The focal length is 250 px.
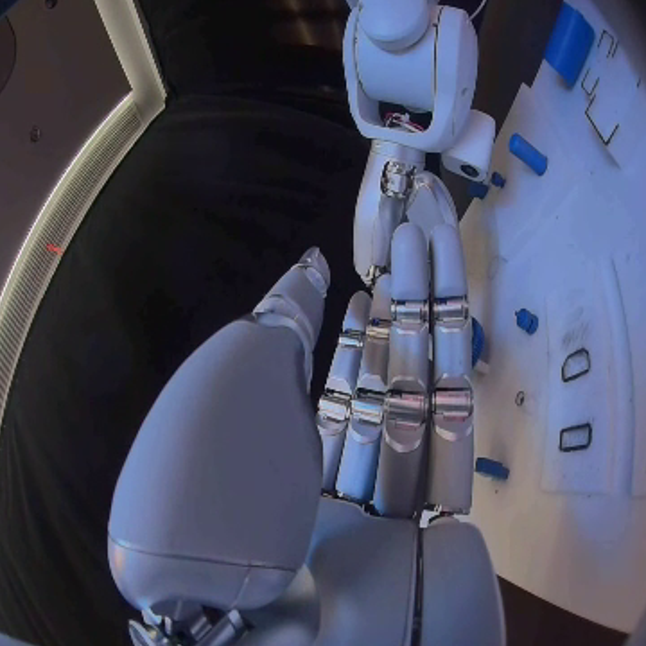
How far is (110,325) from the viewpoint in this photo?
604 mm

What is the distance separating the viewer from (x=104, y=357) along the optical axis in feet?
1.86

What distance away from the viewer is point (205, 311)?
0.66 metres

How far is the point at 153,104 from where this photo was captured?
3.362 feet

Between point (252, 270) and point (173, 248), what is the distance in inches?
11.99

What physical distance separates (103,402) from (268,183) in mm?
816

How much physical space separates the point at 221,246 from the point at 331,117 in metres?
0.72

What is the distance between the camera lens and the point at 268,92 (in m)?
1.08

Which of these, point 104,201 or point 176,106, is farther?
point 176,106

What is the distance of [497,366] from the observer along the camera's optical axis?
21.4 cm

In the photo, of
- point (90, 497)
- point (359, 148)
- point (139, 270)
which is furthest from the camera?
point (359, 148)

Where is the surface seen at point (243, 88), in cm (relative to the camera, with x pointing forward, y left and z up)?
(110.8, 40.3, 107.2)

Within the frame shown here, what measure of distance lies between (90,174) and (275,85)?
3.311 ft

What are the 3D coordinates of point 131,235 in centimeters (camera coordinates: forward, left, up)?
(73.6, 71.7, 29.0)

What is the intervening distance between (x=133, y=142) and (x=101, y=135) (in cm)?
22.7

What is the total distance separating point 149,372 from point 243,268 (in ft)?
1.23

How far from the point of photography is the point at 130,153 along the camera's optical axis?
0.94 meters

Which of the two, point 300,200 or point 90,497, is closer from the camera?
point 90,497

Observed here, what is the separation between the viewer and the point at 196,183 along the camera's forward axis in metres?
0.84

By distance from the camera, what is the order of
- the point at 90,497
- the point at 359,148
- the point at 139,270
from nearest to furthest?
the point at 90,497
the point at 139,270
the point at 359,148

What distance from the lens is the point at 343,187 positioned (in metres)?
0.85

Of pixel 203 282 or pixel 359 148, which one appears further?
pixel 359 148

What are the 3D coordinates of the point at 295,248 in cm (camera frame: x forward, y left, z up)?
(74.8, 8.3, 18.6)
